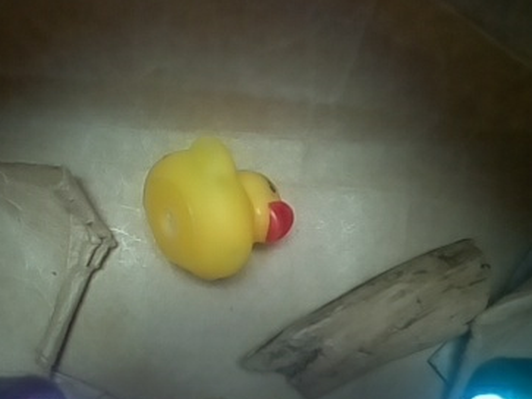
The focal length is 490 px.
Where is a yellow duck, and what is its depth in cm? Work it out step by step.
Location: (210, 210)
Edge pixels: (170, 154), (247, 257)
Span in the image = sqrt((247 - 170)^2 + (257 - 154)^2) = 129 px
True span ≈ 3.0 cm
Depth = focal length * true span / span in the image = 490 * 3.0 / 129 = 11.4 cm
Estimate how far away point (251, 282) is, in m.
0.128
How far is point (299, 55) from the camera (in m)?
0.116
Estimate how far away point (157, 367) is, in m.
0.125
